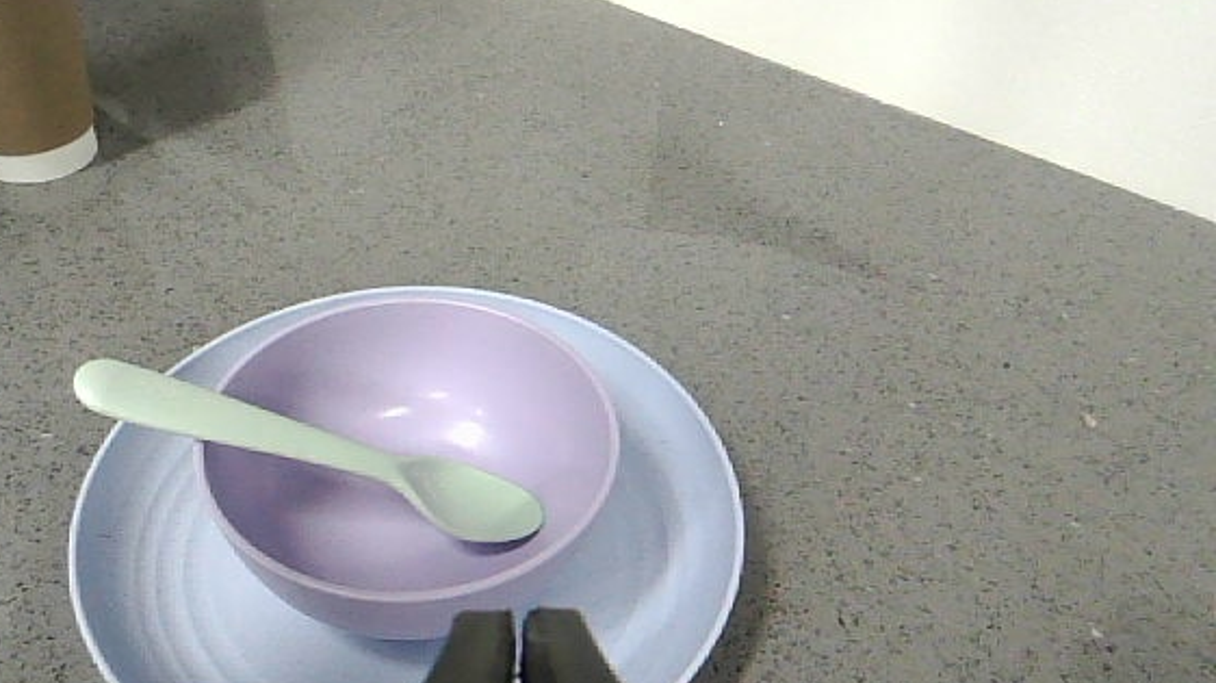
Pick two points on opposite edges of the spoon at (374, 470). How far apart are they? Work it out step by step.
True size ≈ 15.7 cm
Edge pixels: (81, 368), (538, 527)
Size in the image = √((538 − 81)² + (527 − 368)²) = 484 px
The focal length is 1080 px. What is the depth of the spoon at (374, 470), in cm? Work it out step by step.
Distance = focal length × true size ÷ size in the image = 1080 × 15.7 ÷ 484 = 35.0 cm
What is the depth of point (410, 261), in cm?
51.8
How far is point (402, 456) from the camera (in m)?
0.370
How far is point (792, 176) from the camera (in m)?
0.579
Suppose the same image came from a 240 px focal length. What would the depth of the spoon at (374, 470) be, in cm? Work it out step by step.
Distance = focal length × true size ÷ size in the image = 240 × 15.7 ÷ 484 = 7.8 cm
